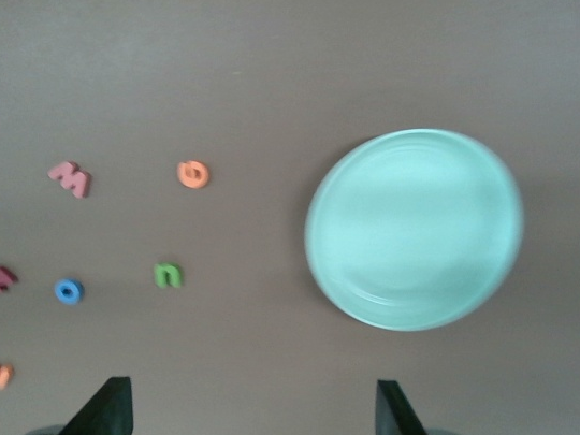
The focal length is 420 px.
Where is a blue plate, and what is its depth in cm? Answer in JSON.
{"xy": [415, 220], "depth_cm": 40.4}
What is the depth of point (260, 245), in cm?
41.8
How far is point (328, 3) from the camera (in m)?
0.354
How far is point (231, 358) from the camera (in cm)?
45.7
